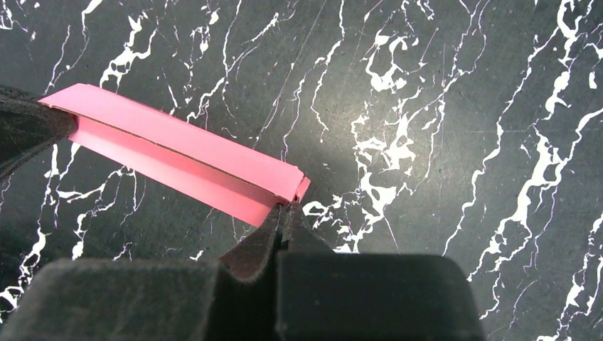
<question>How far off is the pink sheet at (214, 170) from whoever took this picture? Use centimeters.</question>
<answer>15.8 cm</answer>
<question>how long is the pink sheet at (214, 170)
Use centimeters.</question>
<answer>12.5 cm</answer>
